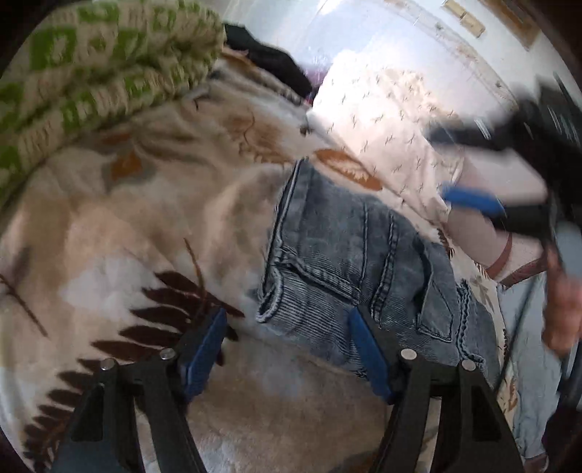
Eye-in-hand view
1. What is the Euclidean distance between the spot at pixel x=337, y=111 and the spot at pixel x=473, y=290? Give it in inches. Reply in plain English.
Straight line: 19.4 inches.
2. Is the spot at pixel x=325, y=441 nearer to the camera than the spot at pixel x=337, y=111, or the other way round? Reply in plain English.
The closer one is the spot at pixel x=325, y=441.
3. Which one is closer to the lens, the spot at pixel x=251, y=222 or the spot at pixel x=451, y=254, in this image? Reply in plain English.
That would be the spot at pixel x=251, y=222.
